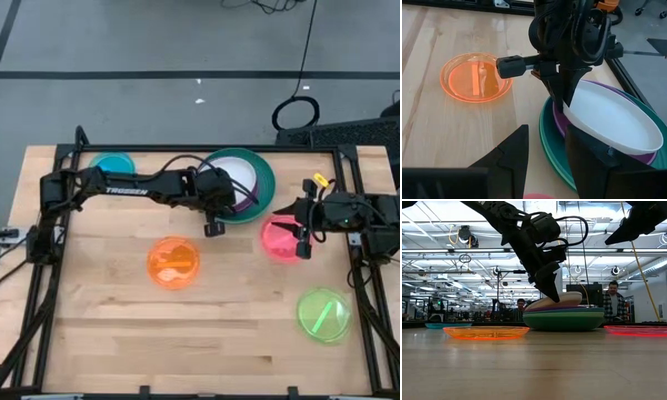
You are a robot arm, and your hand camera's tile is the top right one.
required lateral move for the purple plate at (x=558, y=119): right
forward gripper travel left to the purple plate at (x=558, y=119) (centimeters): 17.5
